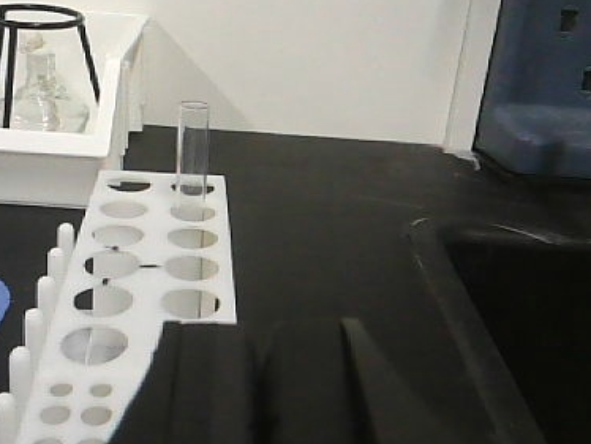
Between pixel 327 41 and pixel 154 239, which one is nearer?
pixel 154 239

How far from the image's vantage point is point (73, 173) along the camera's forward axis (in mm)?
578

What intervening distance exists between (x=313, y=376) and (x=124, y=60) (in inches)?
20.70

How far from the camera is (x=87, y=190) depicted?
590 millimetres

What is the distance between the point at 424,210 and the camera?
2.175 ft

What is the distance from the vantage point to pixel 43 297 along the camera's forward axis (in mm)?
323

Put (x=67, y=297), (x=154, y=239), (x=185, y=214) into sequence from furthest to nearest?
(x=185, y=214), (x=154, y=239), (x=67, y=297)

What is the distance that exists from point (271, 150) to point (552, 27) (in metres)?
0.292

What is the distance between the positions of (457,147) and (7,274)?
18.88 inches

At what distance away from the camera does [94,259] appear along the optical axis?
33.7 cm

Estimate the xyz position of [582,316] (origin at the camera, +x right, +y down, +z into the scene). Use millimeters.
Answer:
(233, 77, 661)

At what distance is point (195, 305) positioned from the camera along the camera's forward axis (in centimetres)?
31.2

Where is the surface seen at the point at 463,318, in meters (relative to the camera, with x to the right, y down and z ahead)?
(0.108, 0.062, 0.516)

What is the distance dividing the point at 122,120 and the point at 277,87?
8.49 inches

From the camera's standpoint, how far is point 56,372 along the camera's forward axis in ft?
0.873

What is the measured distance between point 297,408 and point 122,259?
0.254 m

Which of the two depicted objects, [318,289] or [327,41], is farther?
[327,41]

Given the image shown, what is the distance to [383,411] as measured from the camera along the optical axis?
92 mm

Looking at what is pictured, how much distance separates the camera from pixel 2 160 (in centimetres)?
56.8

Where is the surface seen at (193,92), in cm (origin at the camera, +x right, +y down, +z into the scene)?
(-10.4, -13.2, 78.5)

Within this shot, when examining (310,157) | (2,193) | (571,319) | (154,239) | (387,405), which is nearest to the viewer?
(387,405)

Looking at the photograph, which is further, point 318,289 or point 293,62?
point 293,62

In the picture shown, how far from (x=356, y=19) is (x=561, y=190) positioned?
0.826ft
